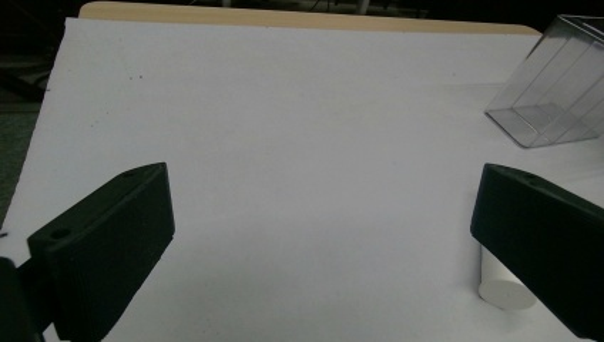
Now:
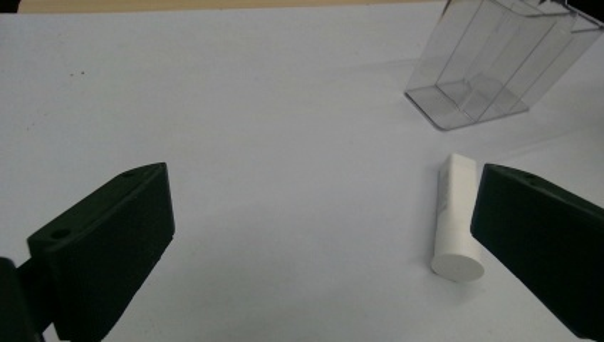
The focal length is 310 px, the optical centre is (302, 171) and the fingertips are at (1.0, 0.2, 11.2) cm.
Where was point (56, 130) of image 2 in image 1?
[116, 129]
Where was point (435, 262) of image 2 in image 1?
[483, 288]
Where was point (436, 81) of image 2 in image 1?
[512, 105]
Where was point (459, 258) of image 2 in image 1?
[510, 285]
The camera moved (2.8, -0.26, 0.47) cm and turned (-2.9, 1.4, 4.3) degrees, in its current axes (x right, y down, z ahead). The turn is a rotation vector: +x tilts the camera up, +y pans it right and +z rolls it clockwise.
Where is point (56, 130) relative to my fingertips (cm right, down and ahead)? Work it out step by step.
Match in image 1: (116, 129)
Lens distortion: small
Corrected for the turn = (116, 129) rotated by (2.9, -1.4, -4.3) degrees = (101, 127)
Disparity in x = 101 − 56 = 45 px
Pixels from centre = 101 − 302 = -201 px
Depth = (focal length × move right − pixels from centre × move ahead) ÷ disparity = (310 × 2.8 − (-201) × 0.47) ÷ 45 = (868 − (-94.47)) ÷ 45 = 962.47 ÷ 45 = 21.4 cm
Right of the camera ≈ -17.2 cm
Down from the camera ≈ -2.9 cm
Offset = (right, down, depth) − fingertips = (-17.2, -2.9, 21.4) − (1.0, 0.2, 11.2) = (-18.2, -3.1, 10.2) cm
Would closing now pinch that exact spot? no
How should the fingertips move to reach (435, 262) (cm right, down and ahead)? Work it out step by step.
Match in image 1: (483, 288)
Lens distortion: small
Corrected for the turn = (483, 288) rotated by (2.9, -1.4, -4.3) degrees = (478, 256)
Disparity in x = 478 − 435 = 43 px
Pixels from centre = 478 − 302 = 176 px
Depth = (focal length × move right − pixels from centre × move ahead) ÷ disparity = (310 × 2.8 − 176 × 0.47) ÷ 43 = (868 − 82.72) ÷ 43 = 785.28 ÷ 43 = 18.3 cm
Right of the camera = (x − centre x) × depth ÷ focal length = (435 − 302) × 18.3 ÷ 310 = 7.9 cm
Down from the camera = (y − centre y) × depth ÷ focal length = (262 − 171) × 18.3 ÷ 310 = 5.4 cm
Offset = (right, down, depth) − fingertips = (7.9, 5.4, 18.3) − (1.0, 0.2, 11.2) = (6.9, 5.2, 7.1) cm
Would closing now pinch that exact spot? no
